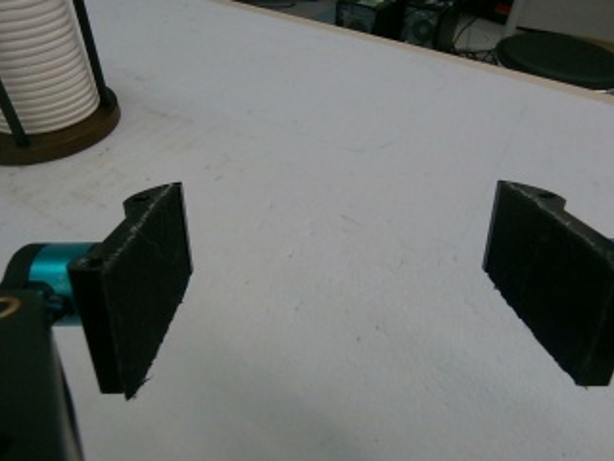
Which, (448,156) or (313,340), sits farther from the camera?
(448,156)

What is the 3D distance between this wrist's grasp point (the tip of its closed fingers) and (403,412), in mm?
87

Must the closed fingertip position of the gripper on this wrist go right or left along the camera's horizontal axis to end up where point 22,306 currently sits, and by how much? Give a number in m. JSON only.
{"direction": "left", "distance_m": 0.054}

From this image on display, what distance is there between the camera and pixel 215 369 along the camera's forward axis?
0.173 m

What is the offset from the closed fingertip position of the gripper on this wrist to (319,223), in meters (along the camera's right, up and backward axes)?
(-0.001, 0.010, -0.126)

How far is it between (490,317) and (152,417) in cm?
15.3

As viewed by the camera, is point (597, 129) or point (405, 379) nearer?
point (405, 379)

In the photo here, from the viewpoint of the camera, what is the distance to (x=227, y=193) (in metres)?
0.255

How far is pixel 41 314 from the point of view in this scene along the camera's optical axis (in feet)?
0.210

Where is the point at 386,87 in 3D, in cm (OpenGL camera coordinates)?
(7.0, 12.6, -36.8)

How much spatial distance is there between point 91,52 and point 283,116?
13.9cm

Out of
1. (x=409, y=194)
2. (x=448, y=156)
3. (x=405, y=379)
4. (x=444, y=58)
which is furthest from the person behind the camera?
(x=444, y=58)

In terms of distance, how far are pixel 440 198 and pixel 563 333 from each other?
0.182m

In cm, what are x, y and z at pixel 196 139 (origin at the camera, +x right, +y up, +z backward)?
(-7.9, 6.5, -29.8)

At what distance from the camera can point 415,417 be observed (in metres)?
0.161

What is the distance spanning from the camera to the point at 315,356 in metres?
0.179

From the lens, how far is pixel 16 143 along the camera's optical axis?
26.5cm

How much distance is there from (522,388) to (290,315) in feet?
0.335

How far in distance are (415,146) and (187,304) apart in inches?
7.66

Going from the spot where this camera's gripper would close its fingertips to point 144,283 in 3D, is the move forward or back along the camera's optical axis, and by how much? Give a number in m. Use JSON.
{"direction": "back", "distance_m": 0.028}

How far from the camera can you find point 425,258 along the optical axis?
22.2 cm

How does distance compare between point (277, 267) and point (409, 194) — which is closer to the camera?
point (277, 267)

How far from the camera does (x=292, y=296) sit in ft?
0.659

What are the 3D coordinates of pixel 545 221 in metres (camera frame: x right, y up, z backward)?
(0.051, 0.002, -0.089)

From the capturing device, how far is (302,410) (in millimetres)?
162

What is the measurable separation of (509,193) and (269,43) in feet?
1.292

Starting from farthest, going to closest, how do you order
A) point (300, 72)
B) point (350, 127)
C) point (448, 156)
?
point (300, 72), point (350, 127), point (448, 156)
